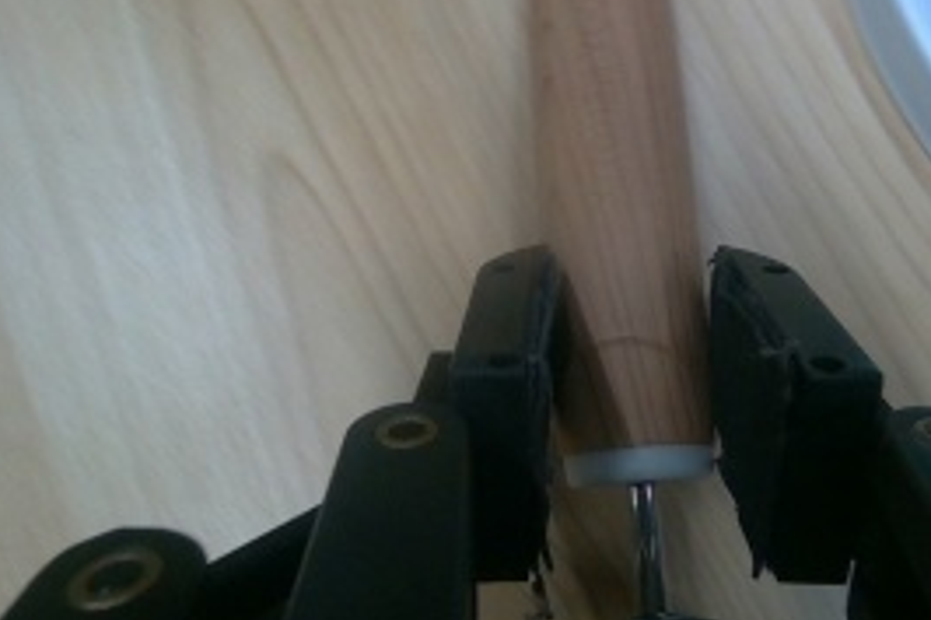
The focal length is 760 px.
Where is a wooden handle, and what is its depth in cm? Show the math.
Pixel: (610, 113)
Opposite edges: (540, 174), (686, 164)
Span in pixels = sqrt((686 - 540)**2 + (174 - 164)**2) = 146 px
Physical span ~ 1.9 cm
Depth = focal length * physical span / span in pixels = 760 * 1.9 / 146 = 9.9 cm
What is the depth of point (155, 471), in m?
0.113
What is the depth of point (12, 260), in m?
0.118
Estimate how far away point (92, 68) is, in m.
0.126
